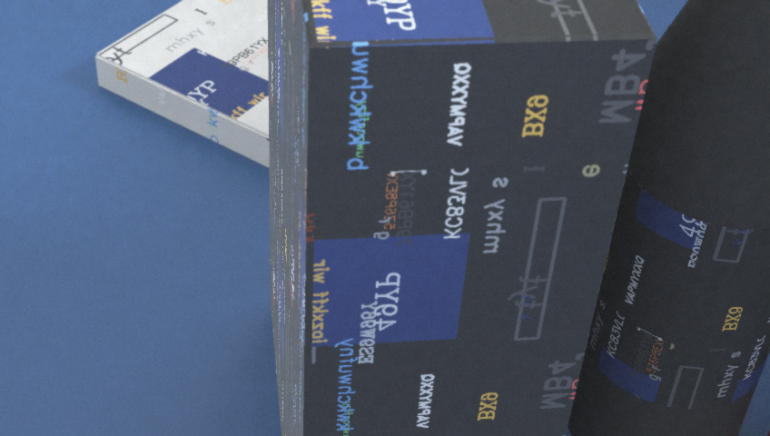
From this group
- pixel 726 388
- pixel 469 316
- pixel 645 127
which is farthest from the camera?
pixel 726 388

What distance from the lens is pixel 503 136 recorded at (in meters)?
0.240

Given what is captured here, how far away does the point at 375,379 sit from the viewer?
28.2cm

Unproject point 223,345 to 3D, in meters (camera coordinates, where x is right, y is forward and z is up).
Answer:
(-0.059, 0.450, -0.046)

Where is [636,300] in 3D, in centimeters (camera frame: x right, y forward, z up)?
(7.5, 36.8, -2.4)

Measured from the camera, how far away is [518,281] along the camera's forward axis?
0.267 meters

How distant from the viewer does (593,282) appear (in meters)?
0.271

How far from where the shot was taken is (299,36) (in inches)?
9.63

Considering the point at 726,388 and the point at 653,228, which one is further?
the point at 726,388

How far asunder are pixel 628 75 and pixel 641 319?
15.1 centimetres

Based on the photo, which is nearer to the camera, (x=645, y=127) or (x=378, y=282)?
(x=378, y=282)

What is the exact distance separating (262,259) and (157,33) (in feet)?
0.477

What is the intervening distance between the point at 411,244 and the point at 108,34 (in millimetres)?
382

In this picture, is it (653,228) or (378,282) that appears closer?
(378,282)

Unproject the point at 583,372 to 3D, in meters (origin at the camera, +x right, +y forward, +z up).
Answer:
(0.065, 0.409, -0.051)

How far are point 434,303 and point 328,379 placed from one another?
0.032 m

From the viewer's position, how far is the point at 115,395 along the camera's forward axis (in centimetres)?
43.0

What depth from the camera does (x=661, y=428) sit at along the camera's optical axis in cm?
39.4

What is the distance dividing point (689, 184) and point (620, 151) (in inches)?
3.71

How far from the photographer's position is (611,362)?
39.0 centimetres

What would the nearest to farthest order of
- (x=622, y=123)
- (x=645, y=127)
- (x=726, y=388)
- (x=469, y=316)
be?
(x=622, y=123)
(x=469, y=316)
(x=645, y=127)
(x=726, y=388)

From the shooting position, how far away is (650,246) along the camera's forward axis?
0.354 meters

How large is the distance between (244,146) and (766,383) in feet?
0.764
